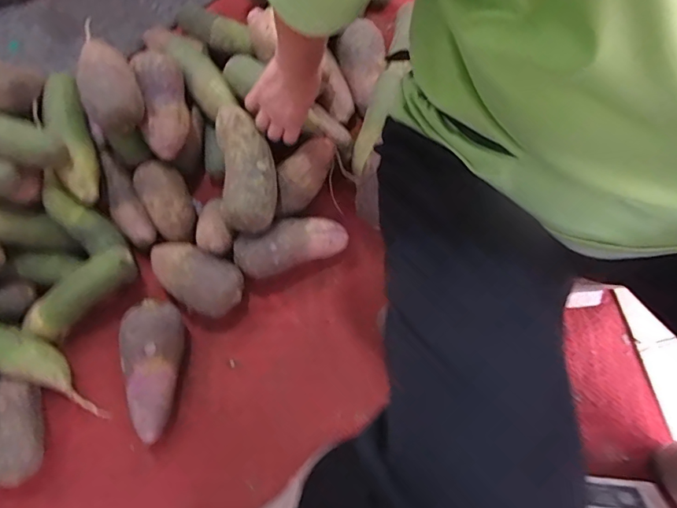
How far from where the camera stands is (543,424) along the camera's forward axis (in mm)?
292

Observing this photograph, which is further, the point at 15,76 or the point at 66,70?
the point at 66,70

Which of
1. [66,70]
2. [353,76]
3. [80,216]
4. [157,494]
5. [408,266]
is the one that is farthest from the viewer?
[66,70]

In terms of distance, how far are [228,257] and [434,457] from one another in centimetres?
44.8

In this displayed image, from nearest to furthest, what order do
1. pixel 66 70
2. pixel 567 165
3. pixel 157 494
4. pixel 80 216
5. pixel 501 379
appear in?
pixel 567 165 → pixel 501 379 → pixel 157 494 → pixel 80 216 → pixel 66 70

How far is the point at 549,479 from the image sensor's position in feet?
0.874

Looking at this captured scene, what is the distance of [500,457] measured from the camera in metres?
0.294

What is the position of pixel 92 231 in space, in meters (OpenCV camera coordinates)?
(-0.368, -0.034, 0.694)

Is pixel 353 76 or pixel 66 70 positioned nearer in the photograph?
pixel 353 76

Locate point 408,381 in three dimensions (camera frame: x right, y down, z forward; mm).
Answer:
(54, 98, 355)

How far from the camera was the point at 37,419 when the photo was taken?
24.76 inches

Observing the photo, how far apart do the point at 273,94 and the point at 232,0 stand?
45.5 cm

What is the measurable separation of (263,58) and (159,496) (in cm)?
65.6

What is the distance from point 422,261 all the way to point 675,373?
1.541ft

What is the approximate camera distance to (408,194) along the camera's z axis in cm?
38.7

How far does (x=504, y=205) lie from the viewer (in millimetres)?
364

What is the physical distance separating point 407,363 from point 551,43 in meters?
0.241

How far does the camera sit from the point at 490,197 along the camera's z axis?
0.368 meters

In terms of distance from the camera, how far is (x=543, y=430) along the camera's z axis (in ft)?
0.952

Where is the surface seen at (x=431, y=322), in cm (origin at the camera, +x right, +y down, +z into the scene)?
(7.4, 5.4, 36.6)

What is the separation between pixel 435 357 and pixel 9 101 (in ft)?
2.175

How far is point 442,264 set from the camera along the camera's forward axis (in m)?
0.375

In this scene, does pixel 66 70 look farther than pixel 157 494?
Yes
